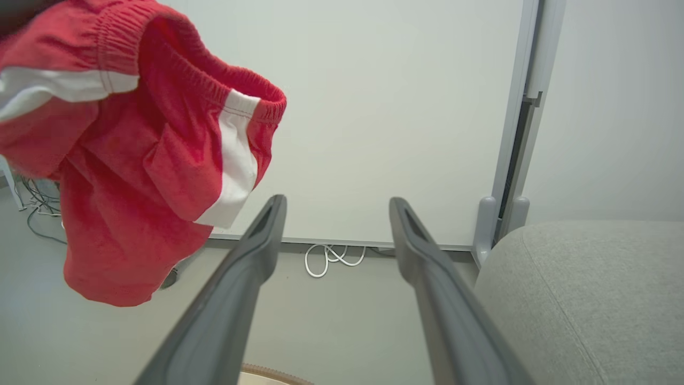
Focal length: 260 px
From the camera, how far is the point at (326,118)?
(1) 949 mm (2) 668 mm
-> (2)
Find the distance between the point at (47,108) and the point at (92,367).
(1) 806 mm (2) 1375 mm
-> (1)
Is the camera more than 1000 mm away from the point at (378,64)?
(1) Yes (2) No
-> (2)
quick q: the point at (577,89) under 1100 mm from the cam?
(1) No (2) Yes
-> (2)
The point at (153,41) and the point at (47,108): which is further from the camera?
(1) the point at (47,108) (2) the point at (153,41)
-> (2)
